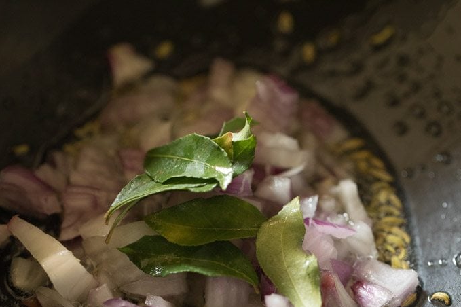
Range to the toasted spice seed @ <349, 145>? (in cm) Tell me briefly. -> Roughly 26.8 cm.
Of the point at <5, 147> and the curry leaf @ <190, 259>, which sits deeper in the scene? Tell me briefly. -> Farther: the point at <5, 147>
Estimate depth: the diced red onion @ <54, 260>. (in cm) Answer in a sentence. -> That's 21.5 cm.
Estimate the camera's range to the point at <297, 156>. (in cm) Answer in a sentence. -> The point at <297, 156> sits about 25.1 cm away.
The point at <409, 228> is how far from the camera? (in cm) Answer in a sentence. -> The camera is 24.9 cm from the point at <409, 228>.
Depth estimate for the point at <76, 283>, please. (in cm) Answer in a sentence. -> Its depth is about 21.7 cm.
